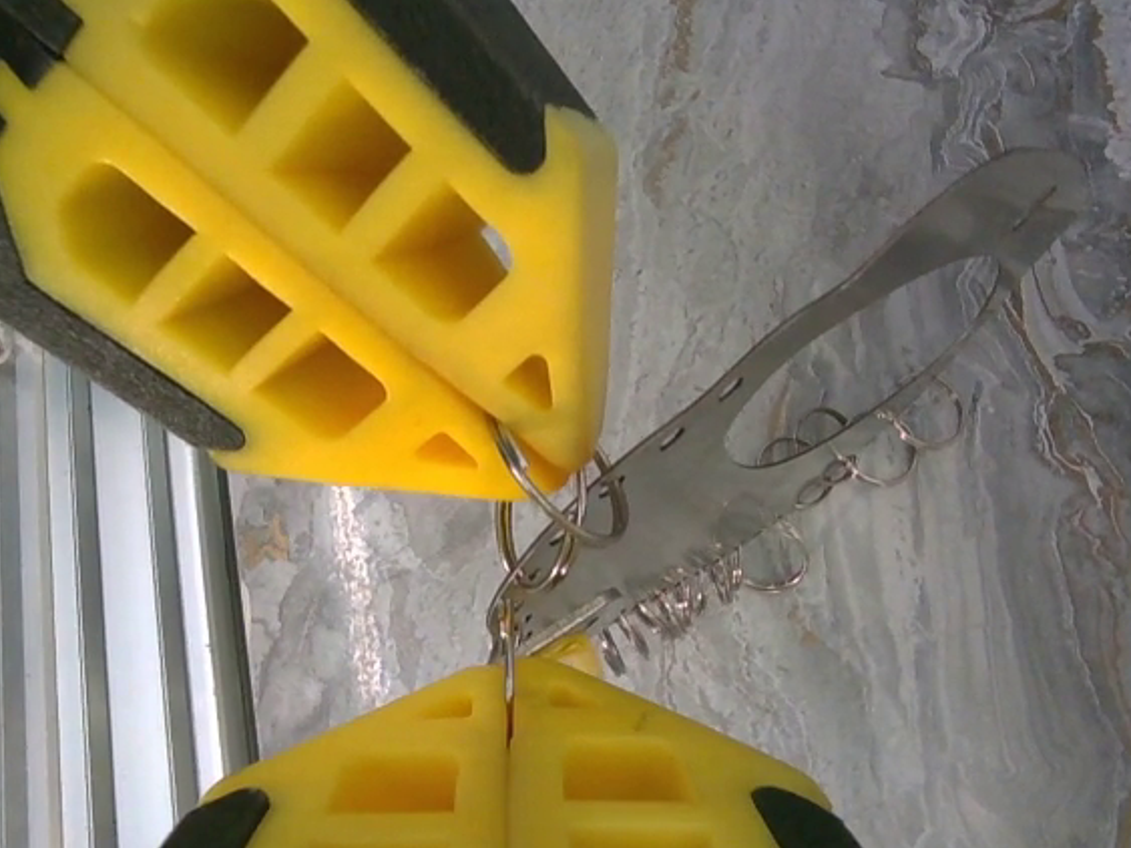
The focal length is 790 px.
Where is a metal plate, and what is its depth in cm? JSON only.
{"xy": [696, 505], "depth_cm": 23.8}
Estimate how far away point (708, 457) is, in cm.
24.1
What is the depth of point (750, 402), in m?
0.244
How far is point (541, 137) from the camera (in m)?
0.065
